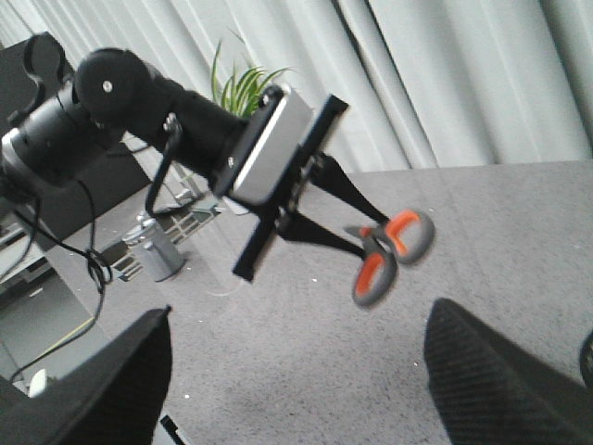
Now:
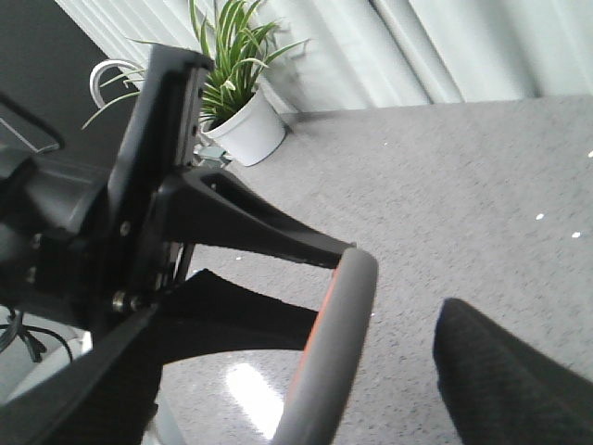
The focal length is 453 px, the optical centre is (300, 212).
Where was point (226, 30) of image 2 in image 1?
[240, 98]
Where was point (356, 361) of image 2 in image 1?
moved
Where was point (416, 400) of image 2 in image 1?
[400, 365]
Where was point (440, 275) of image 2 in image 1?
[420, 281]
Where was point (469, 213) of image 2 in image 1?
[444, 239]
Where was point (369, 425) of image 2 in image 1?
[359, 386]
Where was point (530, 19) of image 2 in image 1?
[493, 103]
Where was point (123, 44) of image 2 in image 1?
hidden
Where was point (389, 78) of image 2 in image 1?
[378, 146]
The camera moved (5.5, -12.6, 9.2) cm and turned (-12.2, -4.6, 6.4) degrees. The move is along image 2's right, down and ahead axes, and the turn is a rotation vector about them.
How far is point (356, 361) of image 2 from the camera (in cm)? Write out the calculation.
Match in image 1: it moved, so can't triangulate
Depth: about 8.8 cm
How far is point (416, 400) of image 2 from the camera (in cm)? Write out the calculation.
Match in image 1: (400, 365)
Lens distortion: small
Without the rotation = (400, 365) rotated by (12.2, 4.6, -6.4) degrees = (444, 252)
Disparity in y = 252 - 400 = -148 px
Pixels from centre = 252 - 212 = 40 px
Depth = (focal length * move down - pixels from centre * move ahead) / disparity = (453 * (-12.6) - 40 * 9.2) / (-148) = (-5707.8 - 368) / (-148) = -6075.8 / (-148) = 41.1 cm
